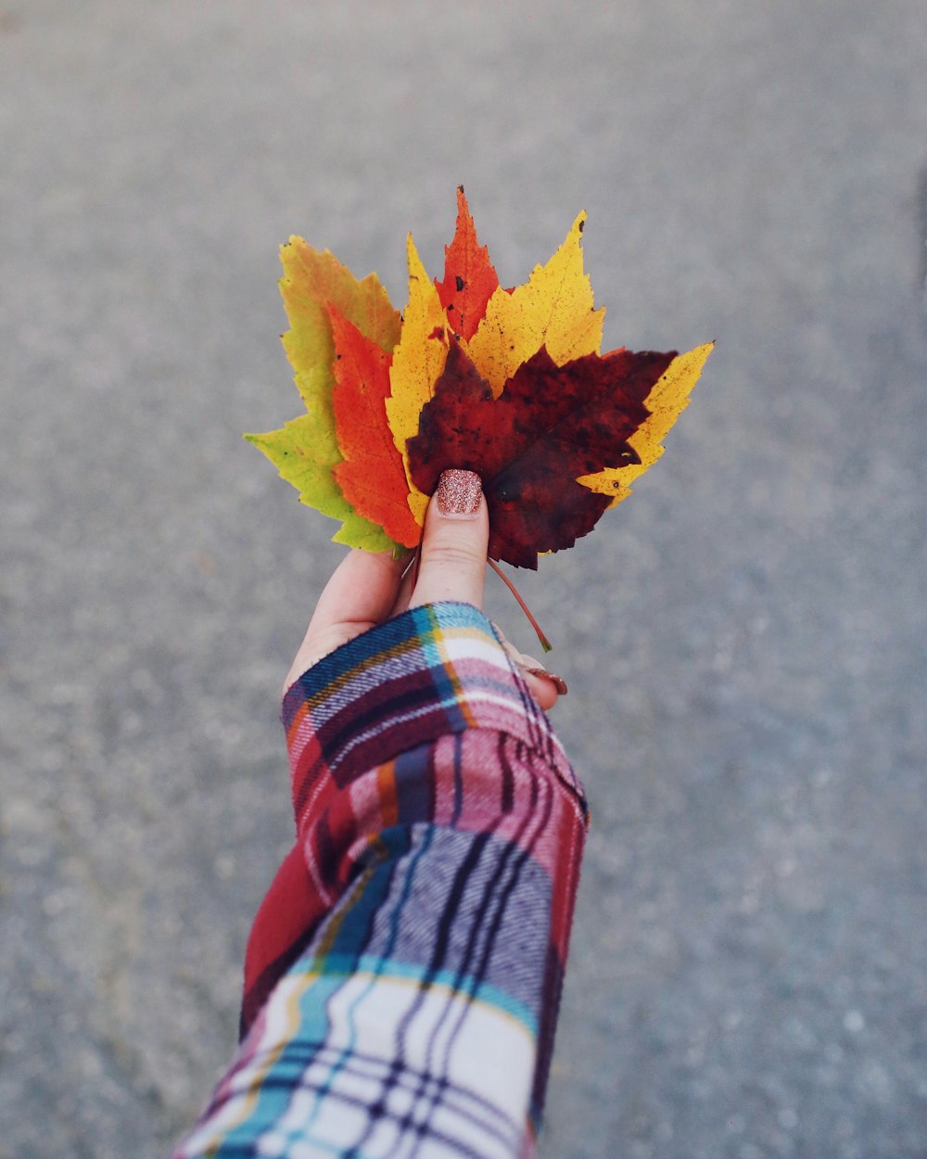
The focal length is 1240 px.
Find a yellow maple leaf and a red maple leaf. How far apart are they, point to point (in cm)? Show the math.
Yellow maple leaf: pixel (416, 364), depth ≈ 44.3 cm
Red maple leaf: pixel (537, 440), depth ≈ 46.2 cm
Difference across the image ≈ 5.1 cm
Depth difference = 46.2 - 44.3 = 1.9 cm
Total distance = √(difference across the image² + depth difference²) = √(5.1² + 1.9²) = 5.4 cm
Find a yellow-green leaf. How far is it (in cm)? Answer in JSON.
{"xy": [313, 316], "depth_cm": 43.9}
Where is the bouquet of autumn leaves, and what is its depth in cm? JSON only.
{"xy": [468, 397], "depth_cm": 45.0}
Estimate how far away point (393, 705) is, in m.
0.438
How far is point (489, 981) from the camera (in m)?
0.368
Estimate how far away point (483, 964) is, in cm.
37.1
